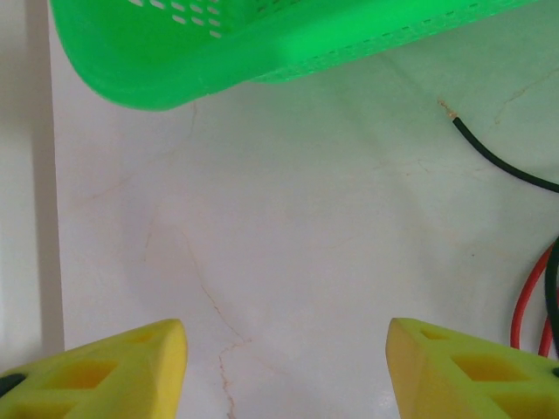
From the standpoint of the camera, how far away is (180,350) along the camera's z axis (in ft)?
0.29

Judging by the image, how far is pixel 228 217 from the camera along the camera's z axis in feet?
0.74

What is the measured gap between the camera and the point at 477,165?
0.503ft

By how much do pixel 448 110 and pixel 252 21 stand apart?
125 mm

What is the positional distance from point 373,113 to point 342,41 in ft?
0.28

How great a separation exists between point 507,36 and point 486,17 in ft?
0.04

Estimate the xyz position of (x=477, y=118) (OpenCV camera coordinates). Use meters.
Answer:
(0.089, -0.041, 0.153)

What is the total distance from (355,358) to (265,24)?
165 mm

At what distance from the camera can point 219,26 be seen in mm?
197

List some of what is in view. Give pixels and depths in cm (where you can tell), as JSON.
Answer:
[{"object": "green basket", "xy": [262, 44], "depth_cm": 10.0}, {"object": "red strand", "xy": [524, 301]}]

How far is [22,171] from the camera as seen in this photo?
0.37 metres

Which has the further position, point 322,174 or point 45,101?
point 45,101

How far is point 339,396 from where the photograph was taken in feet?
0.62

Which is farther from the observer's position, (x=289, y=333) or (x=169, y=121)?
(x=169, y=121)

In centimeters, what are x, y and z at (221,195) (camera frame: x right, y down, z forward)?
(-3.9, -0.9, 22.7)

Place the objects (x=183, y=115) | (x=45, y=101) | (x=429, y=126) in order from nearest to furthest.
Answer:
(x=429, y=126)
(x=183, y=115)
(x=45, y=101)

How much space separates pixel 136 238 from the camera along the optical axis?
0.27 meters

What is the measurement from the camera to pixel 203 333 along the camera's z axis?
238 mm
